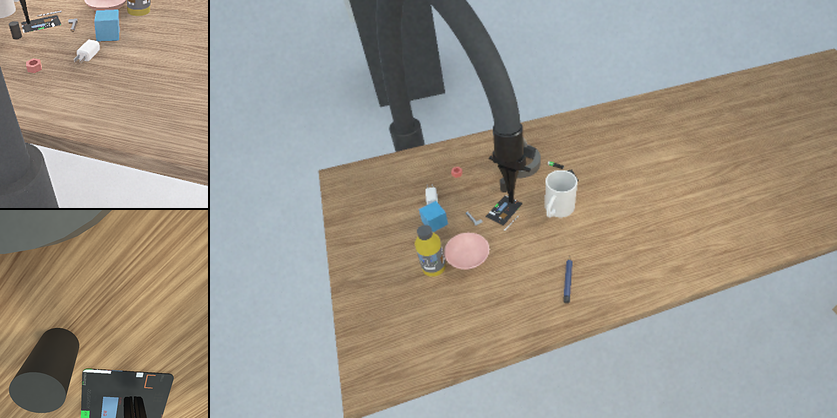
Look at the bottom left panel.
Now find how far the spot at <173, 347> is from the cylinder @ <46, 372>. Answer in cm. 6.6 centimeters
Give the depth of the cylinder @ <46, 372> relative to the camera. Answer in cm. 6.6 centimeters
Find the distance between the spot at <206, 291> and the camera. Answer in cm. 8.4 centimeters
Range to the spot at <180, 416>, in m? 0.119 meters
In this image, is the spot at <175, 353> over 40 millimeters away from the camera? Yes
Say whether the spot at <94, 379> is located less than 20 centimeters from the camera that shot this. Yes
